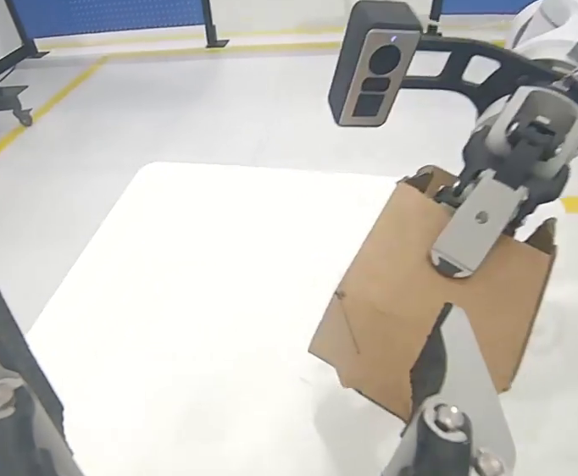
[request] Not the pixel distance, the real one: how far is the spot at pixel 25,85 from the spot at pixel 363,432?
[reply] approximately 3307 mm
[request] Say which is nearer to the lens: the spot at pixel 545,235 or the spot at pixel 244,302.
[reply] the spot at pixel 545,235
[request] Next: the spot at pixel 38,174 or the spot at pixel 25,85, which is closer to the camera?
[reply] the spot at pixel 38,174
